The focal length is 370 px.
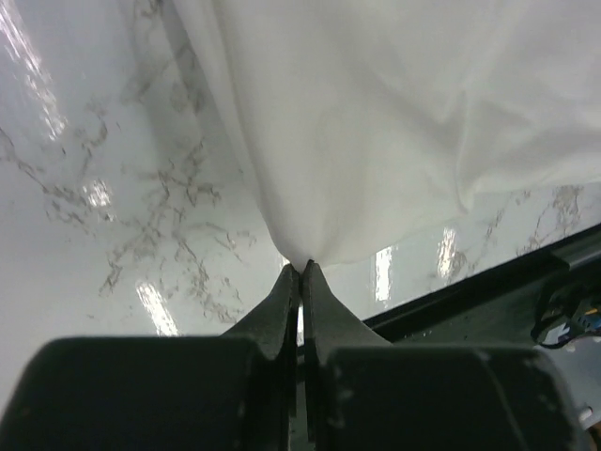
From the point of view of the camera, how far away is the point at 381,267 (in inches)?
9.19

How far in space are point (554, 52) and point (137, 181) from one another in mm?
207

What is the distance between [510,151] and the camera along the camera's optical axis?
20.2cm

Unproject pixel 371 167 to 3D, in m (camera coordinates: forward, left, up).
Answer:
(0.178, -0.032, 0.029)

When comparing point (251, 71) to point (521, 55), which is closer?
point (251, 71)

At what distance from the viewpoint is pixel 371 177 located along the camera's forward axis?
0.180m

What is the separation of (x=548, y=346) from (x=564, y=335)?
0.068 feet

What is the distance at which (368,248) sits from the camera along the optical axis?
0.203 metres

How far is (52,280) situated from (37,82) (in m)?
0.081

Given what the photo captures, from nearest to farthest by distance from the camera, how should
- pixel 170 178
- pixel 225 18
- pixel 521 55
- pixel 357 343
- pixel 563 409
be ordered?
pixel 563 409, pixel 357 343, pixel 225 18, pixel 170 178, pixel 521 55

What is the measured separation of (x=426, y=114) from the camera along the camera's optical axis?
17.7cm

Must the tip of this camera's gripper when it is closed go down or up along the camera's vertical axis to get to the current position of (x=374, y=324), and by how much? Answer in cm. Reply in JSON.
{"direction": "down", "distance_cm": 5.2}

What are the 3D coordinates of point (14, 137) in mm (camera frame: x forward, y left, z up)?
(123, 98, 30)

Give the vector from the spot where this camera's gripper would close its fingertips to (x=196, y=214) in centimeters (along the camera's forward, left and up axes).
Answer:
(1.5, 4.7, 2.4)

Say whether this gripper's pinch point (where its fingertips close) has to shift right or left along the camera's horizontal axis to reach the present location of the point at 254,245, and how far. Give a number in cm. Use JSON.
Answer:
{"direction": "left", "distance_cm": 2.4}

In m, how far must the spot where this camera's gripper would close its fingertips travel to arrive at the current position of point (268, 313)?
0.057

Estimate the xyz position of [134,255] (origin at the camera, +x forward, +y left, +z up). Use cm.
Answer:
(16.3, 7.6, -1.2)

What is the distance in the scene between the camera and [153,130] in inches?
5.46

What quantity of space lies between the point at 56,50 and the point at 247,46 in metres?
0.061

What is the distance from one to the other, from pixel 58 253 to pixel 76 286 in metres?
0.019

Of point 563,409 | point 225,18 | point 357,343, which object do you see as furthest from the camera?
point 225,18

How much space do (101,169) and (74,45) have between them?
0.140ft

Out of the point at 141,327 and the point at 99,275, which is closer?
the point at 99,275

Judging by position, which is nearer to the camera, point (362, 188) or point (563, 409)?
point (563, 409)

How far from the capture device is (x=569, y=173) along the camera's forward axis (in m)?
0.218

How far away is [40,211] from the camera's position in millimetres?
139

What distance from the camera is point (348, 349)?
0.034 m
